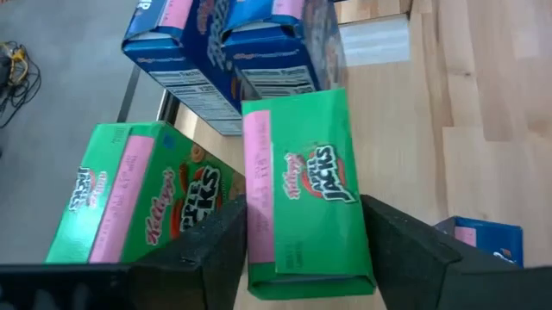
### Determine the left-right offset of the green cereal box at pixel (153,183) from the fingertips. Use cm. Format: JSON Use signs: + is right.
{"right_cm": -6.6}

### Determine the left-right offset of the blue box at pixel (282,46) from the fingertips. Use cm. Format: JSON Count right as positive.
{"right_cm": -0.8}

### Along the gripper's forward direction, how far do the fingertips have left to the green cereal box at pixel (153,183)? Use cm. Format: JSON
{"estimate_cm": 1.7}

### How much farther forward along the gripper's pointing direction is the blue box at pixel (282,46) than the fingertips? Use cm. Format: JSON
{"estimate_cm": 4.0}

